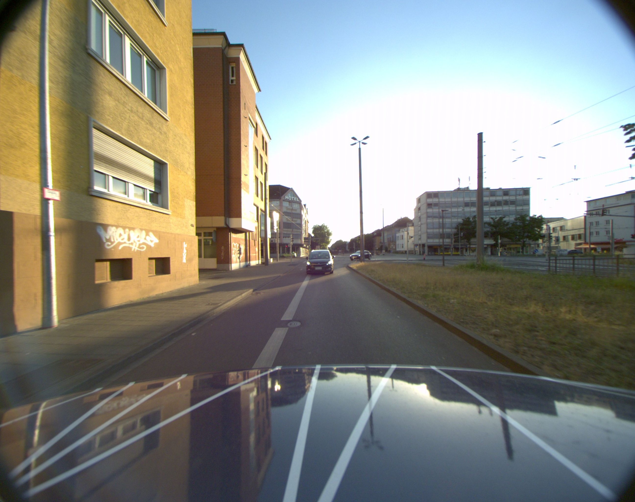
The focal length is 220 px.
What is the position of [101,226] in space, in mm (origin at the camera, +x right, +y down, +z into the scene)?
(-5454, -688, 5609)

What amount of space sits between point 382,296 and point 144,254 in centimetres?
778

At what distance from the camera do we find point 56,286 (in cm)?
460

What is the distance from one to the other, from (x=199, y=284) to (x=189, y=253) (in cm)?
186

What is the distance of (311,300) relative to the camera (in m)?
7.37

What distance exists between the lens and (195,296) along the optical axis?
26.2 ft

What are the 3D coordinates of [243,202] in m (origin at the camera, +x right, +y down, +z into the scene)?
(-5.89, -4.02, 17.46)

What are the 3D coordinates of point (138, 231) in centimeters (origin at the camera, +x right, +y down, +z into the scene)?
(-545, -68, 675)

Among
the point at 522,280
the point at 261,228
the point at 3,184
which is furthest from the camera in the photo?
the point at 261,228

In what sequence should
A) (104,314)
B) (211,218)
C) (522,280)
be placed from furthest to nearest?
(211,218)
(522,280)
(104,314)

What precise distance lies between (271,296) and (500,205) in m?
82.5

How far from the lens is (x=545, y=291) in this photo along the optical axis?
25.1 feet

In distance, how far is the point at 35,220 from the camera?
4312mm

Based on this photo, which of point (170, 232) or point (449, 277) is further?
point (449, 277)

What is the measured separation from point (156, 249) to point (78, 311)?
277 cm

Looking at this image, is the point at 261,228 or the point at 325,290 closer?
the point at 325,290

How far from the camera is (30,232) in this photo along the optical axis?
419 centimetres

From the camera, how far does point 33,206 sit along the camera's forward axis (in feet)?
14.1

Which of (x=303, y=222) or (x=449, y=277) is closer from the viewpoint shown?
(x=449, y=277)

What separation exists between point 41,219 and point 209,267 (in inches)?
537

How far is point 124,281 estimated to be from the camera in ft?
20.8

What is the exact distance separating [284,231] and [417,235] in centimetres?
4593

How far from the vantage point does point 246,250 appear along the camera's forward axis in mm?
20868
